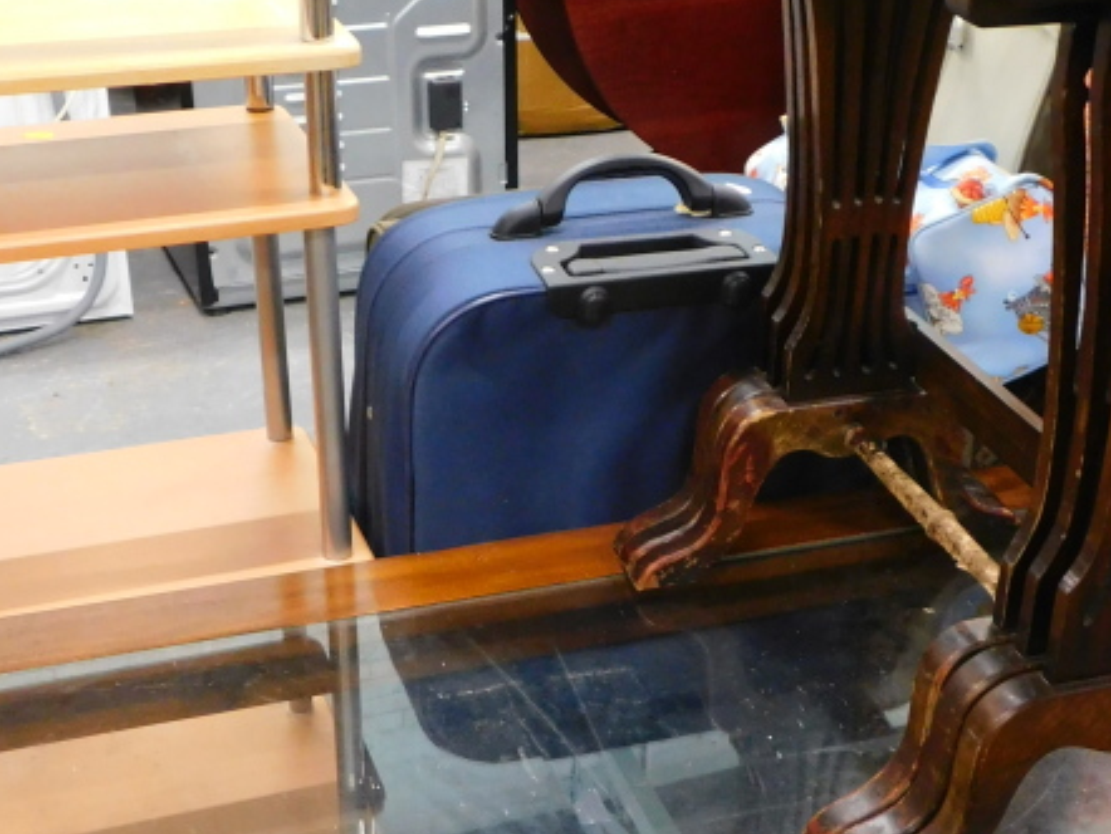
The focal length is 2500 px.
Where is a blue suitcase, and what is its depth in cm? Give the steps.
Pixel: (549, 352)
Edges: (353, 498), (770, 187)
Apparent span = sqrt((770 - 353)**2 + (498 - 187)**2) = 520 px
Actual span ~ 37.3 cm
Distance from the camera = focal length * actual span / apparent span = 2500 * 37.3 / 520 = 179.3 cm
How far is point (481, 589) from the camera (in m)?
1.737
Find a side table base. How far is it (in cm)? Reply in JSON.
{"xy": [1006, 739], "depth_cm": 144.5}
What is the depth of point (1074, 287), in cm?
138.7
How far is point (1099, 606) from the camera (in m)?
1.430
